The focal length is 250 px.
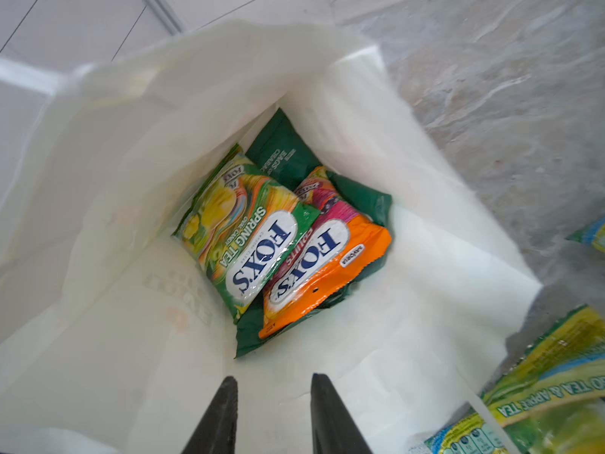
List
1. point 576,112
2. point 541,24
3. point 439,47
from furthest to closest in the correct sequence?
point 439,47
point 541,24
point 576,112

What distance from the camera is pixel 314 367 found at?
0.630 ft

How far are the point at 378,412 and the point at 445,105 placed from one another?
308 mm

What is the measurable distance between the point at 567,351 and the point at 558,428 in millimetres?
45

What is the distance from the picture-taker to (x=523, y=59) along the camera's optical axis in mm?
301

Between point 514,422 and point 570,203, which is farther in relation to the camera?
point 570,203

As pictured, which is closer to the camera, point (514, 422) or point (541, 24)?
point (514, 422)

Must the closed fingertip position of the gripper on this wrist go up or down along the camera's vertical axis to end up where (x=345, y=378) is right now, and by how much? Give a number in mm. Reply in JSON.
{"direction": "down", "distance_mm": 44}

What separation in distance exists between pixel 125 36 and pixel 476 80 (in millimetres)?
713

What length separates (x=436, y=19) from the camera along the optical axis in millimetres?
382

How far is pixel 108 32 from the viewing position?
55.5cm

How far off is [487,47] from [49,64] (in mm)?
749

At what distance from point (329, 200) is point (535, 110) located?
0.684ft

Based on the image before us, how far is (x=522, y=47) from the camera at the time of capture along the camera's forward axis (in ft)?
1.007

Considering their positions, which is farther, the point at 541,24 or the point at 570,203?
the point at 541,24

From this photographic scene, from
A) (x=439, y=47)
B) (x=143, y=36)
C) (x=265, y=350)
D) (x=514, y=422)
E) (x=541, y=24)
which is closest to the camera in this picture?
(x=514, y=422)

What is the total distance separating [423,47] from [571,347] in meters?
0.350

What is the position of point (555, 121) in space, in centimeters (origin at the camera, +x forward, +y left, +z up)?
(26.2, -22.3, 8.7)

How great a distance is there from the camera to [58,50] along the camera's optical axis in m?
0.492

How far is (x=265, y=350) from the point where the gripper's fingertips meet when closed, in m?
0.140

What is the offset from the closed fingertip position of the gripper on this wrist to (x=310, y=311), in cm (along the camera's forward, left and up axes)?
(12.7, -1.7, -1.3)

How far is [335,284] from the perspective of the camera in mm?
211

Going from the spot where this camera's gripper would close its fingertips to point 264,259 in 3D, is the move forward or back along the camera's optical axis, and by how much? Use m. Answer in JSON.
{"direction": "forward", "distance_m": 0.151}

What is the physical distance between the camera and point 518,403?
172 millimetres

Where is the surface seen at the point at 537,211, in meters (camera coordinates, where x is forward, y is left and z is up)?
(0.237, -0.194, 0.011)

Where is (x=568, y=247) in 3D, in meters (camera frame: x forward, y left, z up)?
(0.218, -0.201, -0.016)

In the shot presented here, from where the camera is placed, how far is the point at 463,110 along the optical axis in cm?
30.6
